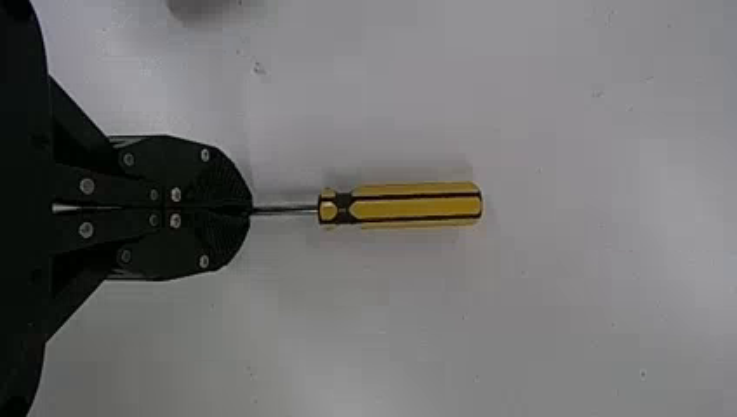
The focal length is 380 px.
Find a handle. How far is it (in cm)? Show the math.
Position in the image: (409, 205)
Edges: (318, 208), (481, 203)
Size in pixels = √((481 - 318)² + (208 - 203)²) = 163 px
Actual size ≈ 7.5 cm
Distance from the camera = focal length · actual size / size in pixels = 380 · 7.5 / 163 = 17.5 cm
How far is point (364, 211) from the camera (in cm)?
17.2
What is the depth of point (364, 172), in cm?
19.6
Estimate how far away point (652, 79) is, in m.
0.197
